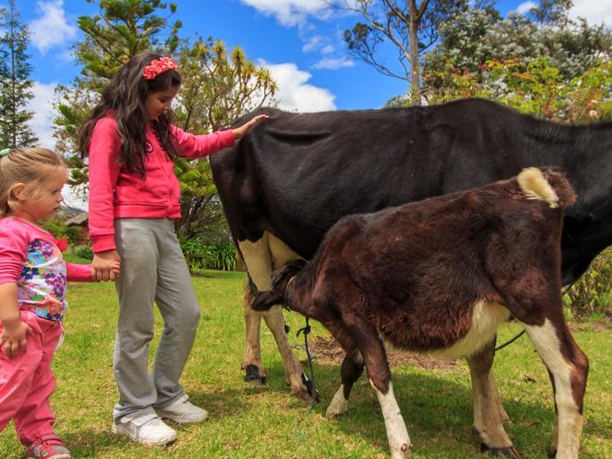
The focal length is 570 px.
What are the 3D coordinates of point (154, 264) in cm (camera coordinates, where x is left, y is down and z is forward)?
(103, 23, 406)

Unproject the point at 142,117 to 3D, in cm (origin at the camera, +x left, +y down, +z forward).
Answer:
(110, -77, 396)

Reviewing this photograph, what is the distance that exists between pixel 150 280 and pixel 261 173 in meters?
1.26

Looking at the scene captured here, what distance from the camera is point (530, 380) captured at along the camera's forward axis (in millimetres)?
5787

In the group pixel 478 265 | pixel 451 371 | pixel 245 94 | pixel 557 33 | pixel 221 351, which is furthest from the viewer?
pixel 557 33

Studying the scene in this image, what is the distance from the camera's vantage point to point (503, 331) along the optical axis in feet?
29.2

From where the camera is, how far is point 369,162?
4306 mm

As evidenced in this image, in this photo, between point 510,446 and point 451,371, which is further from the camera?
point 451,371

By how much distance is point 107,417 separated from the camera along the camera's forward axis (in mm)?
4513

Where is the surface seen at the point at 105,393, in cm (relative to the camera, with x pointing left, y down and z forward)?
(168, 138, 514)

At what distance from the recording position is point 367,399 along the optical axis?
4.96 metres

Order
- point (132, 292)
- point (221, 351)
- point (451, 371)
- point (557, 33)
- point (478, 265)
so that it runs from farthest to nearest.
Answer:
1. point (557, 33)
2. point (221, 351)
3. point (451, 371)
4. point (132, 292)
5. point (478, 265)

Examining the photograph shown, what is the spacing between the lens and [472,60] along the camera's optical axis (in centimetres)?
2901

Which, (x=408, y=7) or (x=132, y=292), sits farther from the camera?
(x=408, y=7)

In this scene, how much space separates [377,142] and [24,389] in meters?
2.78

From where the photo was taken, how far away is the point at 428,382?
5.49 m

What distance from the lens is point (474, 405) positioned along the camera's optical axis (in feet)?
12.9

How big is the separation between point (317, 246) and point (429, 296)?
54.5 inches

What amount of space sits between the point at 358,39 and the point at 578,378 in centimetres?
2962

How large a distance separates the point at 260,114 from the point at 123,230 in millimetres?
1717

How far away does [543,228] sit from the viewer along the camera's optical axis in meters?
3.11

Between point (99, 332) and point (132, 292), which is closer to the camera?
point (132, 292)

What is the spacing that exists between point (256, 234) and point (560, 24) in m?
32.1
